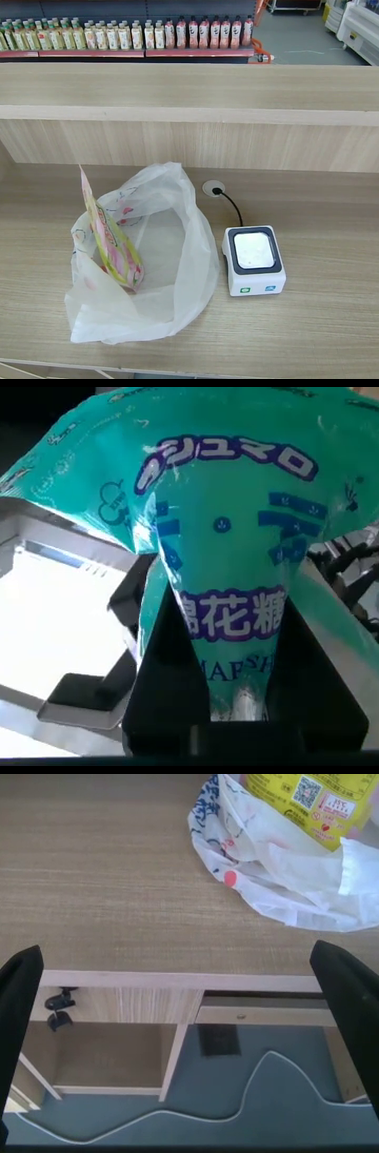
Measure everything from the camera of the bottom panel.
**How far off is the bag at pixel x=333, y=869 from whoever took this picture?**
The camera is 25.8 cm from the bag at pixel x=333, y=869.

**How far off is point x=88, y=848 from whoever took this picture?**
The camera is 36.8 cm from point x=88, y=848.

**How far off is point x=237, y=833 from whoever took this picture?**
The camera is 34.0 cm from point x=237, y=833.

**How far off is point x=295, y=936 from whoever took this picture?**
The camera is 33.4 cm from point x=295, y=936.

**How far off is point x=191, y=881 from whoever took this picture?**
The camera is 35.8 cm from point x=191, y=881.

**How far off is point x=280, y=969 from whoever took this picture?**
The camera is 30.8 cm from point x=280, y=969.

